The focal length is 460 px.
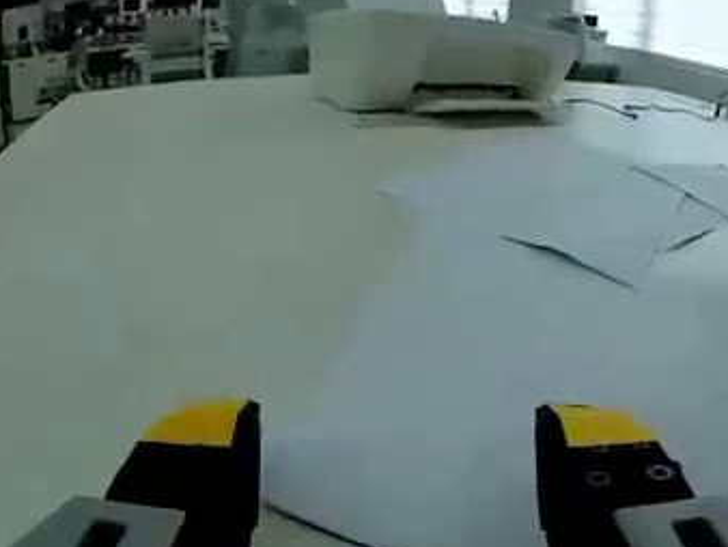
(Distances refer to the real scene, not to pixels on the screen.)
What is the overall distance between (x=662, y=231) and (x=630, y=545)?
12.02 inches

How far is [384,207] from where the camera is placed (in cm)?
31.4

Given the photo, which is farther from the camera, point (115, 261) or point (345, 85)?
point (345, 85)

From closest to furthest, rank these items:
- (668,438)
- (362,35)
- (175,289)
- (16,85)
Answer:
(668,438), (175,289), (362,35), (16,85)

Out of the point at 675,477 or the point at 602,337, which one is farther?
the point at 602,337

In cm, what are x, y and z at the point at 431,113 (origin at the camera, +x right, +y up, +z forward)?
(10.0, 23.6, 63.5)

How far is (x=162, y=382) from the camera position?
15.7 centimetres

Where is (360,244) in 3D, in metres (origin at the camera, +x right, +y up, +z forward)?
(-0.002, 0.017, 0.265)

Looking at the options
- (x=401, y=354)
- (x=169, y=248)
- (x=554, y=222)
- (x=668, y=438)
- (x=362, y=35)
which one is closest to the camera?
(x=668, y=438)

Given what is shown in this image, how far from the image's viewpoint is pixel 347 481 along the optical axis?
0.128m

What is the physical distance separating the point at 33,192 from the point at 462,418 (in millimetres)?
373

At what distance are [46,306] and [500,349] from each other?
0.704ft

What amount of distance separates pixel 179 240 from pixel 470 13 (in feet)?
12.908

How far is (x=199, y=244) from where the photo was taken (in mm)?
255

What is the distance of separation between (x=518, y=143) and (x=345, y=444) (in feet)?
1.505

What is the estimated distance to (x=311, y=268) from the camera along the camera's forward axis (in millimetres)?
239

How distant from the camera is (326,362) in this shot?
0.176 meters

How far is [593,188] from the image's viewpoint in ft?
1.205

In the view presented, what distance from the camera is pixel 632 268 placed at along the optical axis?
241mm

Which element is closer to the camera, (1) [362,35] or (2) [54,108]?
(1) [362,35]

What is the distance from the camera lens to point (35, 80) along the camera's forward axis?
3729 mm

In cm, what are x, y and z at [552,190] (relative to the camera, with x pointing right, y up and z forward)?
(16.1, 6.7, 35.9)

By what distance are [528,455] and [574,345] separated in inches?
2.65
